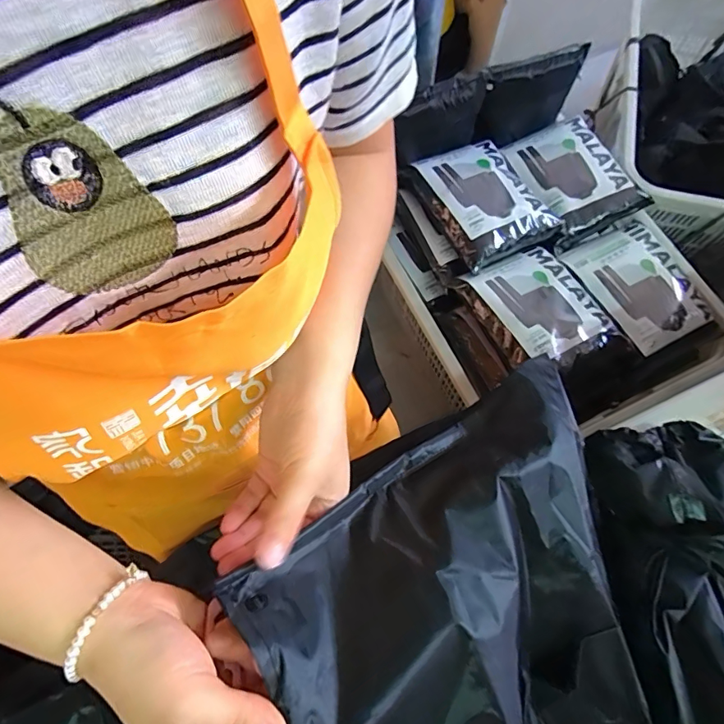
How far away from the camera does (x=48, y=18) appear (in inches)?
5.51

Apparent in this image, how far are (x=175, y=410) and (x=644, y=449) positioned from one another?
14.71 inches

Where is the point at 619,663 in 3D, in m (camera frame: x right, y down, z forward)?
(0.176, 0.206, 0.312)

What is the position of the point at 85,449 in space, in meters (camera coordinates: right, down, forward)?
(-0.142, 0.045, 0.234)

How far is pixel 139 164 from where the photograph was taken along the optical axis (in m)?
0.18

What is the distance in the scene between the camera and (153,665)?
0.22m

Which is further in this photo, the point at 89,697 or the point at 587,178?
the point at 587,178

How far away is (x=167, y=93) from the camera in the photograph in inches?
6.68

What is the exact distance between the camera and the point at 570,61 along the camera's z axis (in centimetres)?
96.1

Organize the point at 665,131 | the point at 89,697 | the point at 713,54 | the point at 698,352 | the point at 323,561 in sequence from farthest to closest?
the point at 713,54
the point at 665,131
the point at 698,352
the point at 89,697
the point at 323,561

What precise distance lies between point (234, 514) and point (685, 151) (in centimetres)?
135.4

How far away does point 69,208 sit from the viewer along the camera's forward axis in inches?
7.05

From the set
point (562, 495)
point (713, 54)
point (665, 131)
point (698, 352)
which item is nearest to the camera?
point (562, 495)

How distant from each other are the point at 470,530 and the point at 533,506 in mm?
55

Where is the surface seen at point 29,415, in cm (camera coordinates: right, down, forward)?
(-15.0, 2.4, 20.5)

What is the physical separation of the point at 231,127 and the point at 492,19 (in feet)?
5.17

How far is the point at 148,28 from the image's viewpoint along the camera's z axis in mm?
155

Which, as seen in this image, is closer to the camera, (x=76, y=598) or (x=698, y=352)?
(x=76, y=598)

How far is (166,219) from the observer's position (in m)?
0.20

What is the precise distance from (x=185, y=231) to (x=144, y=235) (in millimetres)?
17

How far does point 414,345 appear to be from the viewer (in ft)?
4.00

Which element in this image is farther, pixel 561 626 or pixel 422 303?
pixel 422 303

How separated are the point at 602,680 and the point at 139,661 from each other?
0.979 feet
